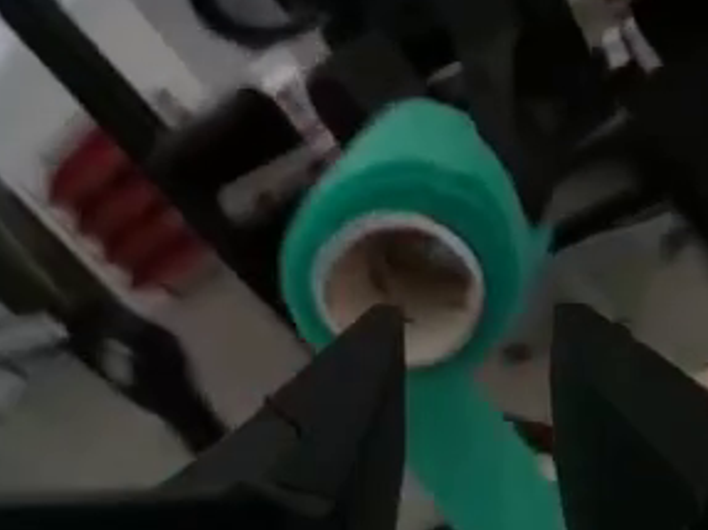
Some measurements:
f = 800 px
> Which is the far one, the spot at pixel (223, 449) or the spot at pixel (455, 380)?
The spot at pixel (455, 380) is deeper.
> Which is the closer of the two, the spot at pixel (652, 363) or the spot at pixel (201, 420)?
Pretty sure it's the spot at pixel (652, 363).
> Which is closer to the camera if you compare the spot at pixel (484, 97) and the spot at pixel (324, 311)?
That's the spot at pixel (324, 311).
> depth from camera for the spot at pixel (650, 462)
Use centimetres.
It's roughly 7.0 cm from the lens.
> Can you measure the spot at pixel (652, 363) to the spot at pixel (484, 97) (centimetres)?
About 11.2 cm.
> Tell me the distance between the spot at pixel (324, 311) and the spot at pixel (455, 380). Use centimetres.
About 2.8 cm apart.
